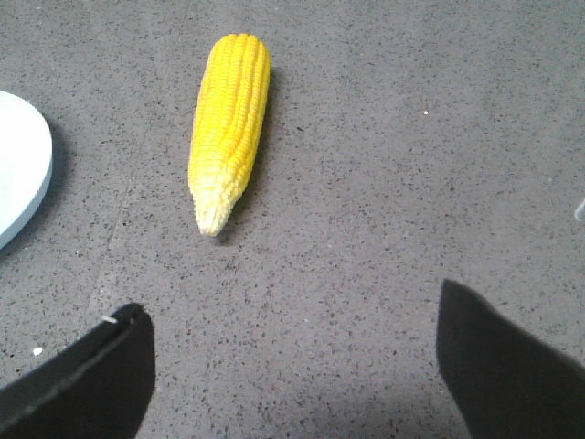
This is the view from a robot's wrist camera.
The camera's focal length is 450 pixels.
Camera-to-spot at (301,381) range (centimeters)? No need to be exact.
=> 25 cm
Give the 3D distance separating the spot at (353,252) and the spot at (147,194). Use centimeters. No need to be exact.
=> 15 cm
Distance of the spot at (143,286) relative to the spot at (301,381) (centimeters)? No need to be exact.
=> 11 cm
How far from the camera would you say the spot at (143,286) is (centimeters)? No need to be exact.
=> 29 cm
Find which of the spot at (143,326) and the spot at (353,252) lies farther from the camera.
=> The spot at (353,252)
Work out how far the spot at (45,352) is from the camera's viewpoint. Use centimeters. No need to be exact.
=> 26 cm
